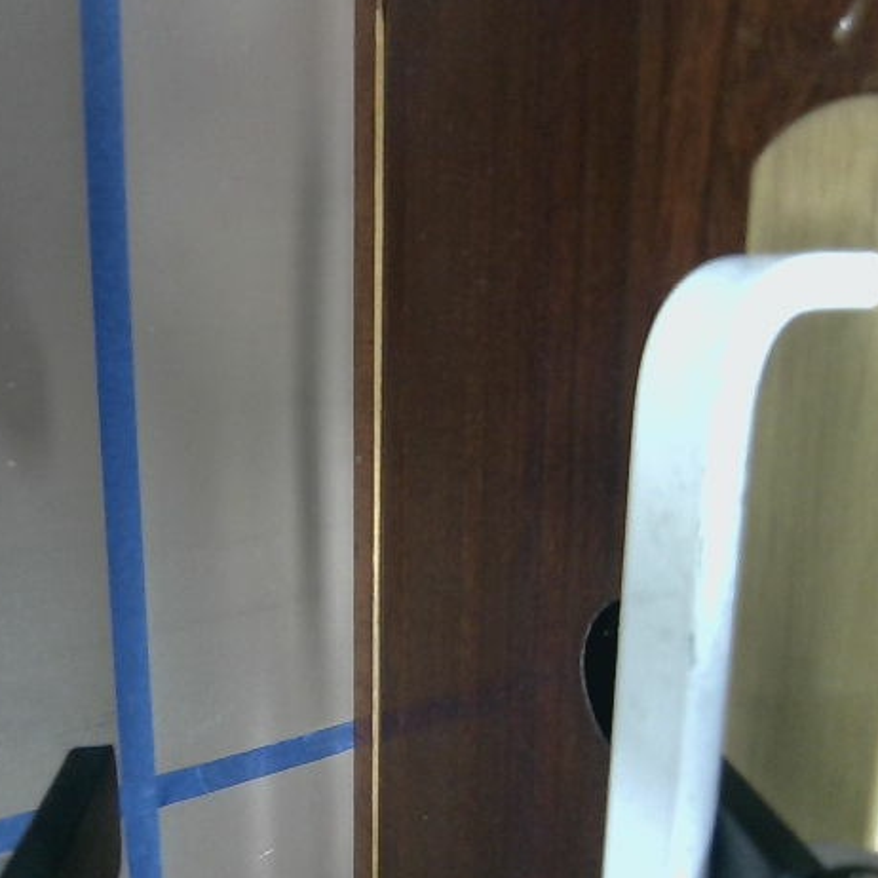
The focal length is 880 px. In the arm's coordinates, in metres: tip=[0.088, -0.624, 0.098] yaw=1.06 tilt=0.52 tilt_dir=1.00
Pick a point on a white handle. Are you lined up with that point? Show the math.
White handle: at (717, 327)
Going straight down, the gripper lands at: (177, 605)
Offset right in the picture ≈ 0.020 m
Offset up in the picture ≈ 0.077 m
Picture right, in the arm's axes = (cos(yaw), sin(yaw)) = (cos(1.06), sin(1.06)) = (0.489, 0.872)
Picture up, in the arm's axes = (-sin(yaw), cos(yaw)) = (-0.872, 0.489)
Move = offset right * picture right + offset up * picture up = 0.020 * (0.489, 0.872) + 0.077 * (-0.872, 0.489) = (-0.057, 0.055) m
Goal = tip + move = (0.088, -0.624) + (-0.057, 0.055) = (0.031, -0.569) m
Length of the move = sqrt((-0.057)^2 + 0.055^2) = 0.079 m
Lined up (within 0.02 m)? 0.079 >= 0.02, so no
